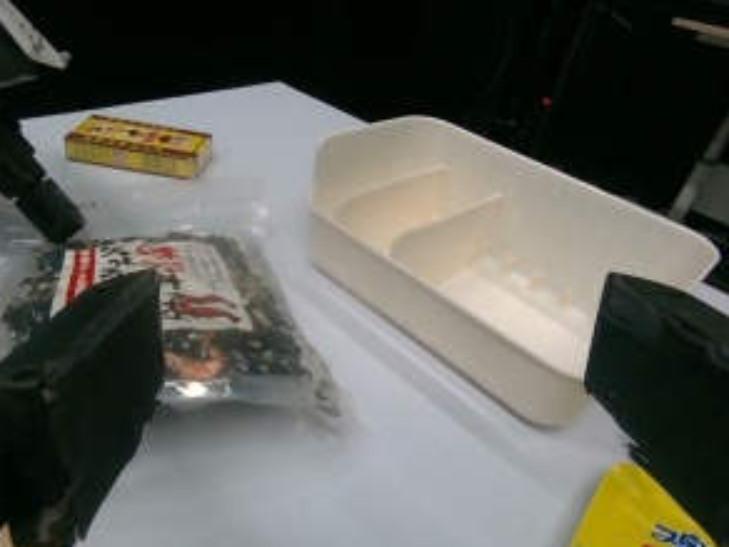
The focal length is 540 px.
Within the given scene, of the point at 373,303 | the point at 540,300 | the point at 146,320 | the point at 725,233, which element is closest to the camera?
the point at 146,320

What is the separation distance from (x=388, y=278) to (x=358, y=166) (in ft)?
0.360

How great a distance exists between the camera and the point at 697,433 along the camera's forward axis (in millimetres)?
75

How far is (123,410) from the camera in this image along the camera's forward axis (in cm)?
7.6

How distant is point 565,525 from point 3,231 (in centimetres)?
40.4

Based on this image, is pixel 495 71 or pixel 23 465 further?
pixel 495 71

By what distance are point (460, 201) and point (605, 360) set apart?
366 mm

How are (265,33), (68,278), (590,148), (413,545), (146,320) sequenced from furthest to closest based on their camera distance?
1. (590,148)
2. (265,33)
3. (68,278)
4. (413,545)
5. (146,320)

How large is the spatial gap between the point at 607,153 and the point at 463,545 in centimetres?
213.8

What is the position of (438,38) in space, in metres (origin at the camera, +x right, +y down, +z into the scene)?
(0.211, -0.682, 1.598)

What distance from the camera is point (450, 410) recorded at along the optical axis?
31.7 cm

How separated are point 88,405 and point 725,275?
2.148m

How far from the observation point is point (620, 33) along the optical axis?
1.890 m

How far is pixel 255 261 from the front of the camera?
0.370 m

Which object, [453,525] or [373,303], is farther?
[373,303]

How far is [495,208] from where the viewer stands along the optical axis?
420 millimetres

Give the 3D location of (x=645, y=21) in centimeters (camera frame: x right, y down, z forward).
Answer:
(90.9, -82.1, 183.8)

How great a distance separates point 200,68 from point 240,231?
1.087 m

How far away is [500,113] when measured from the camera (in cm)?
176.5

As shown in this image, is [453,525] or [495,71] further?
[495,71]

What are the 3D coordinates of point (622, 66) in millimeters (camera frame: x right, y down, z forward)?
(885, -714, 1941)

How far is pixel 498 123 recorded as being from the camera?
1.807 metres

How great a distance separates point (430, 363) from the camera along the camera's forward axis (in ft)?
1.135
